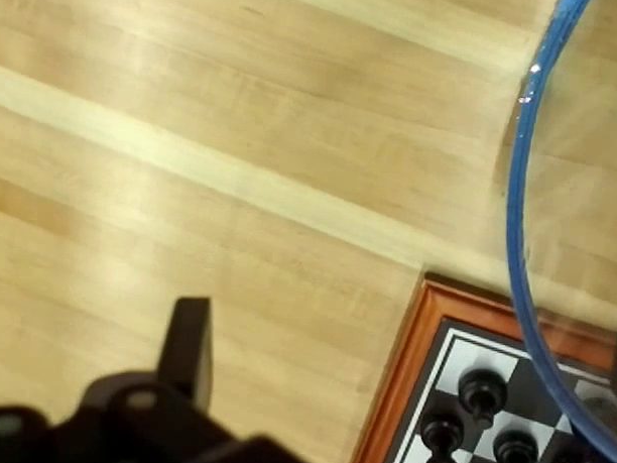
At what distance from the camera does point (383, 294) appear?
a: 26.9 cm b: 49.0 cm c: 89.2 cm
b

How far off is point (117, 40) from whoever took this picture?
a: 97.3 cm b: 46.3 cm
b

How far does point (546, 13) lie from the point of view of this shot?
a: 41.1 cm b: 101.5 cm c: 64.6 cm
a

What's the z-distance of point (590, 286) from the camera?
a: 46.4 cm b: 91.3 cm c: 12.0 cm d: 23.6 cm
a

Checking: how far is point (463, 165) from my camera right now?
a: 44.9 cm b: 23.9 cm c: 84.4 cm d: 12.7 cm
a

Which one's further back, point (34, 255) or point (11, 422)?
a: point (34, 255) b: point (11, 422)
a

